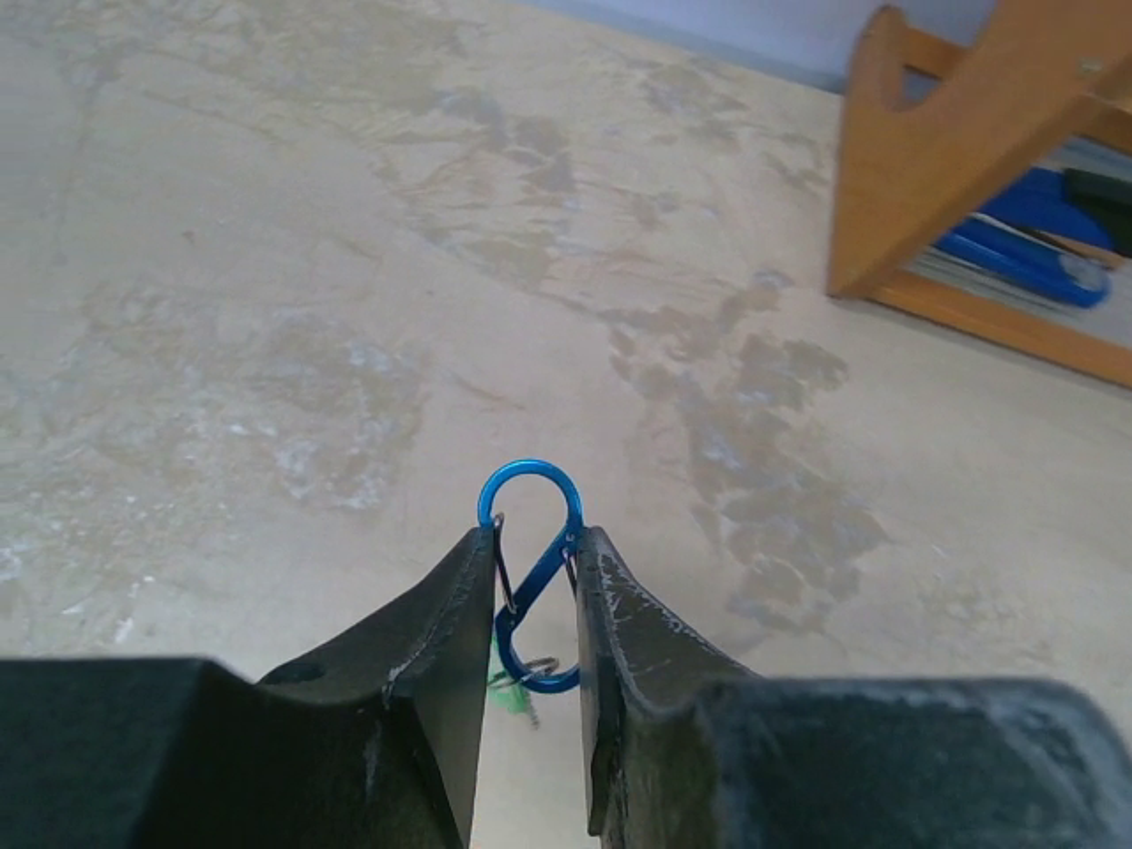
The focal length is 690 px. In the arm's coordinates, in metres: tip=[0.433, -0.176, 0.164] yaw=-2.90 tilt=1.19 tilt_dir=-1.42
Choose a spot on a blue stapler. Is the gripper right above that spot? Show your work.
Blue stapler: at (1083, 207)
Where the gripper would land: (477, 611)
Offset right in the image ≈ 0.291 m
Offset up in the image ≈ 0.195 m
Image right, in the arm's axes = (cos(yaw), sin(yaw)) = (cos(-2.90), sin(-2.90)) = (-0.971, -0.239)
Image up, in the arm's axes = (-sin(yaw), cos(yaw)) = (0.239, -0.971)
Move = offset right × image right + offset up × image up = 0.291 × (-0.971, -0.239) + 0.195 × (0.239, -0.971) = (-0.236, -0.259) m
Target = tip + move = (0.433, -0.176) + (-0.236, -0.259) = (0.197, -0.435) m
Length of the move = √((-0.236)² + (-0.259)²) = 0.350 m
Lined up (within 0.02 m)? 0.350 ≥ 0.02, so no
